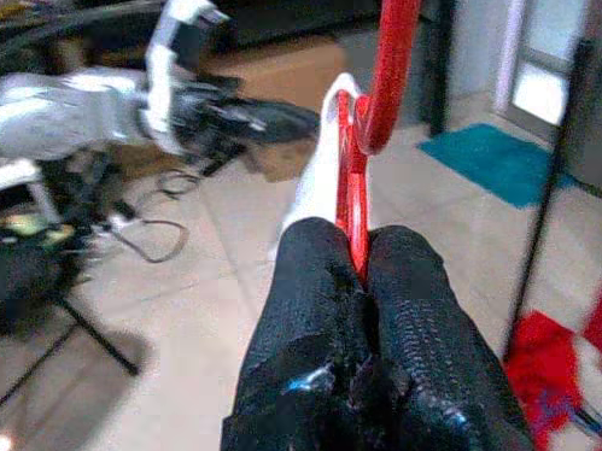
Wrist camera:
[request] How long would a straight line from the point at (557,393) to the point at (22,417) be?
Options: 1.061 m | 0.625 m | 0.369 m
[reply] 1.061 m
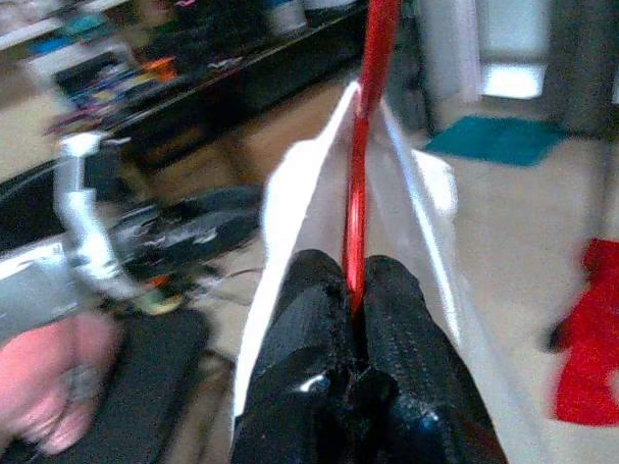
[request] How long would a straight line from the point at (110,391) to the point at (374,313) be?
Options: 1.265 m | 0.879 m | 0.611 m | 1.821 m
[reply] 0.879 m
